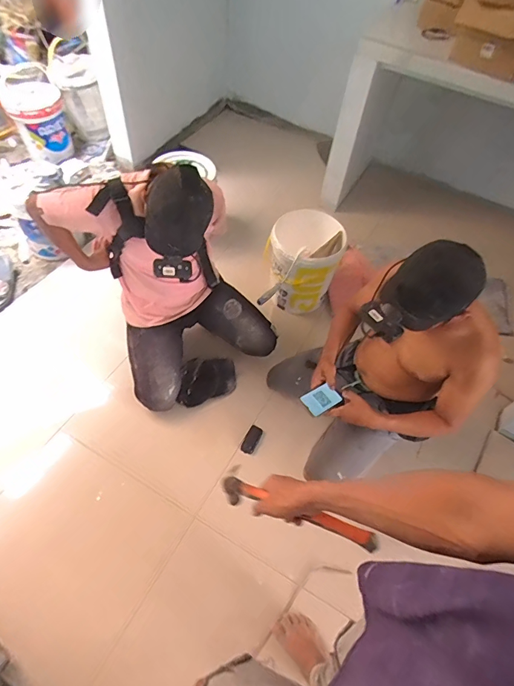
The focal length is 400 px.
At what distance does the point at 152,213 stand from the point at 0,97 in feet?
6.134

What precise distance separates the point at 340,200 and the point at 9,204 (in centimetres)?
168.4

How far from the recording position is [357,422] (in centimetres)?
113.3

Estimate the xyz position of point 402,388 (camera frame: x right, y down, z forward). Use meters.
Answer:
(0.426, 0.132, 1.183)

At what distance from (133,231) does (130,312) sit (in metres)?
0.362

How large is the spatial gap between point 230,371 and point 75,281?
3.055 feet

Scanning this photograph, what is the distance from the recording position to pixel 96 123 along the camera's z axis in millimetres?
2484

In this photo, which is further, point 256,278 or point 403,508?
point 256,278

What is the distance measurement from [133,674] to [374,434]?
98.5 centimetres

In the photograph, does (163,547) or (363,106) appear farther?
(363,106)

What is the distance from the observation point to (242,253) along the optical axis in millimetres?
2217

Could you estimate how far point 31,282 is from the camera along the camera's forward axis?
1.899m

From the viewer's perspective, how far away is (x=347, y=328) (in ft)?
4.388

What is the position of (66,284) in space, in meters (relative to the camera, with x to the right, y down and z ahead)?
(-0.914, -0.280, 1.936)

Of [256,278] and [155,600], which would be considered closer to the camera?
[155,600]

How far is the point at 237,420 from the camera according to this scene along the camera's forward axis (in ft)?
5.290

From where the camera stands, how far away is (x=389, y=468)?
4.924ft

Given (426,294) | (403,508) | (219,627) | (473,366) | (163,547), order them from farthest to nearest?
(163,547) > (219,627) > (473,366) > (426,294) > (403,508)

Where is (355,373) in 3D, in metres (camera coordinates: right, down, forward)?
(0.327, 0.102, 1.343)

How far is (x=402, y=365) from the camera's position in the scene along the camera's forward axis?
1129mm

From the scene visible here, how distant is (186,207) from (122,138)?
4.833 ft

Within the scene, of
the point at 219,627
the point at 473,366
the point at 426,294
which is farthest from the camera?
the point at 219,627

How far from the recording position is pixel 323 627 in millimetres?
1186
